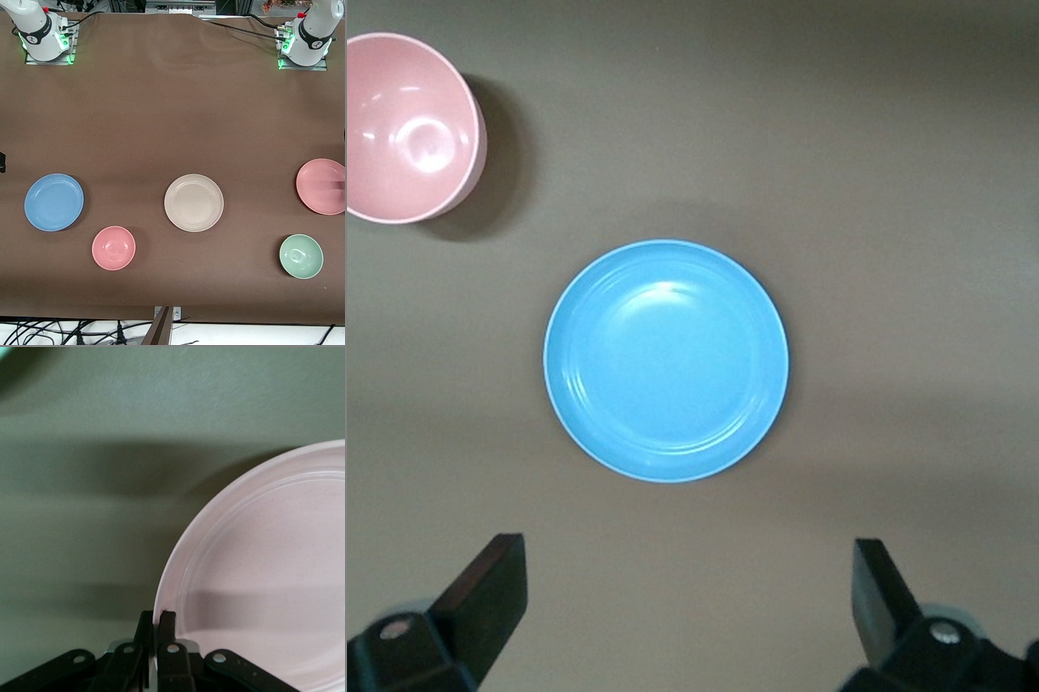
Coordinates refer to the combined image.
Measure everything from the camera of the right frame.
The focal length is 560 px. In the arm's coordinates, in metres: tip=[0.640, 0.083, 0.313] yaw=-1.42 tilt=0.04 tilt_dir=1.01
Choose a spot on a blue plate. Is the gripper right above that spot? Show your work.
Blue plate: at (668, 358)
Spot straight below the gripper: (726, 386)
Error right in the picture ≈ -0.049 m
Error up in the picture ≈ 0.025 m
Picture right, in the arm's axes = (cos(yaw), sin(yaw)) = (cos(-1.42), sin(-1.42)) = (0.150, -0.989)
Picture up, in the arm's axes = (-sin(yaw), cos(yaw)) = (0.989, 0.150)
Move = error right × picture right + error up × picture up = -0.049 × (0.150, -0.989) + 0.025 × (0.989, 0.150) = (0.017, 0.052) m
Goal = tip + move = (0.640, 0.083) + (0.017, 0.052) = (0.657, 0.135) m
Distance to move = √(0.017² + 0.052²) = 0.055 m
Lined up (within 0.02 m)? 0.055 ≥ 0.02, so no
